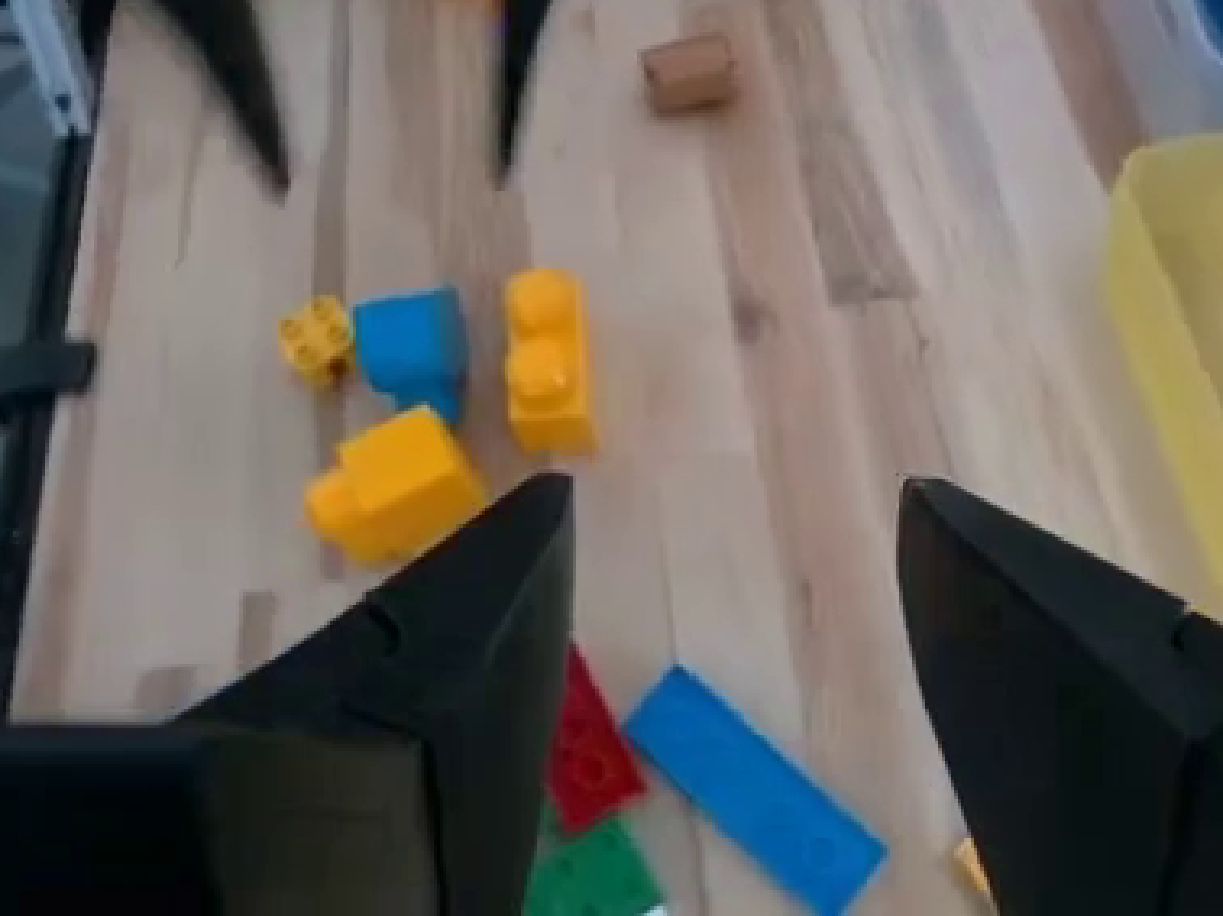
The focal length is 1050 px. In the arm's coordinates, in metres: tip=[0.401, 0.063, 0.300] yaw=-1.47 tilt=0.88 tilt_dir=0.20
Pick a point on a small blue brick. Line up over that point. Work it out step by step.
Small blue brick: pixel (723, 765)
Where the gripper would land: (779, 801)
Error right in the picture: about -0.020 m
Error up in the picture: about 0.012 m
Picture right, in the arm's axes = (cos(yaw), sin(yaw)) = (cos(-1.47), sin(-1.47)) = (0.101, -0.995)
Picture up, in the arm's axes = (-sin(yaw), cos(yaw)) = (0.995, 0.101)
Move = error right * picture right + error up * picture up = -0.020 * (0.101, -0.995) + 0.012 * (0.995, 0.101) = (0.010, 0.021) m
New position = tip + move = (0.401, 0.063) + (0.010, 0.021) = (0.411, 0.084) m
Length of the move = sqrt(0.010^2 + 0.021^2) = 0.023 m
Lined up before the move (within 0.02 m)? 0.023 >= 0.02, so no
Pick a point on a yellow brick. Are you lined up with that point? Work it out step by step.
Yellow brick: pixel (551, 412)
Where the gripper would land: (779, 801)
Error right in the picture: about -0.081 m
Error up in the picture: about 0.140 m
Picture right, in the arm's axes = (cos(yaw), sin(yaw)) = (cos(-1.47), sin(-1.47)) = (0.101, -0.995)
Picture up, in the arm's axes = (-sin(yaw), cos(yaw)) = (0.995, 0.101)
Move = error right * picture right + error up * picture up = -0.081 * (0.101, -0.995) + 0.140 * (0.995, 0.101) = (0.131, 0.095) m
New position = tip + move = (0.401, 0.063) + (0.131, 0.095) = (0.532, 0.158) m
Length of the move = sqrt(0.131^2 + 0.095^2) = 0.162 m
Lined up (within 0.02 m)? 0.162 >= 0.02, so no
